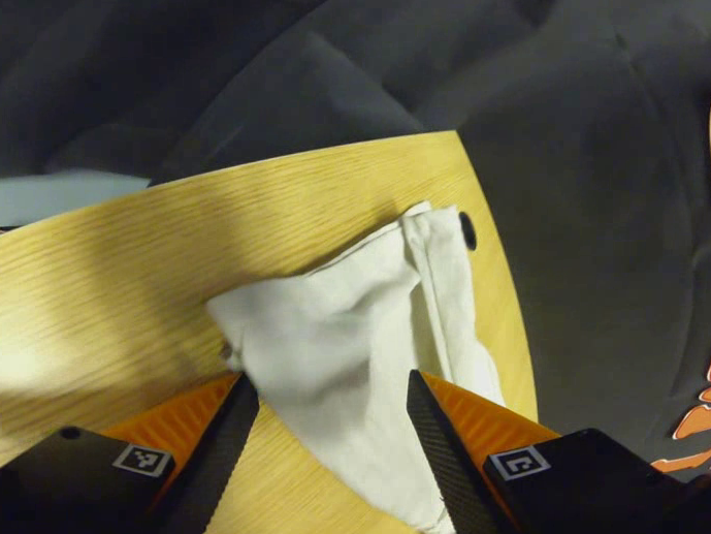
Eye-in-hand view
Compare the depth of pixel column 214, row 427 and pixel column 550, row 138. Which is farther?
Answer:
Pixel column 550, row 138 is the farther one.
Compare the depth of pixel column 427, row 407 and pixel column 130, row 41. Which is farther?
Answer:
Pixel column 130, row 41 is the farther one.
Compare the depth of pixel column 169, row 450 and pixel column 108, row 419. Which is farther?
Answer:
Pixel column 108, row 419 is the farther one.
